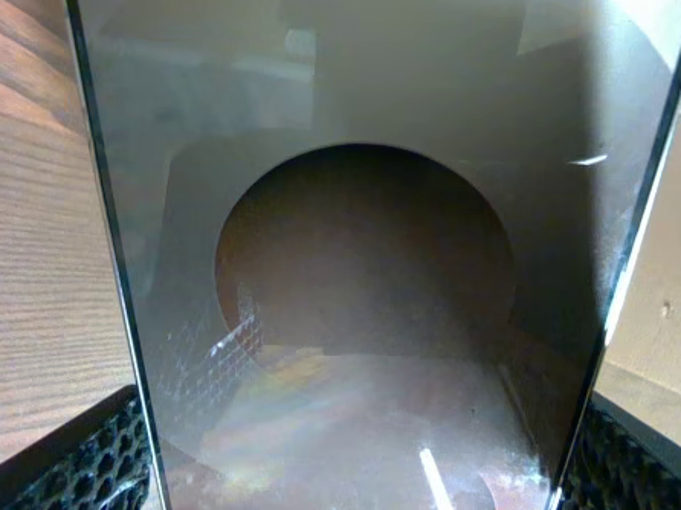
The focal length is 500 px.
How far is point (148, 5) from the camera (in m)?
0.07
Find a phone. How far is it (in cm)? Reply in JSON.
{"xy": [382, 130], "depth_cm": 7.3}
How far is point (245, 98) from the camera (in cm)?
7.2
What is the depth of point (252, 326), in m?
0.09
